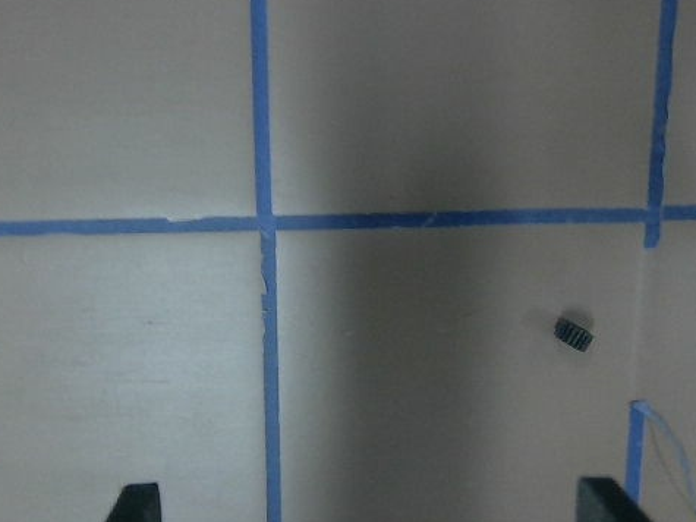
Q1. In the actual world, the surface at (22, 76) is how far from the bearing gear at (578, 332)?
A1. 0.36 m.

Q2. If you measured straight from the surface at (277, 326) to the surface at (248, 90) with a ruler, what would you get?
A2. 0.14 m.

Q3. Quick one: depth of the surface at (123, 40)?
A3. 0.38 m.

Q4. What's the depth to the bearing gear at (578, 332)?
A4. 0.41 m.

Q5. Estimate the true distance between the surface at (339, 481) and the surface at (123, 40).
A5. 0.30 m.

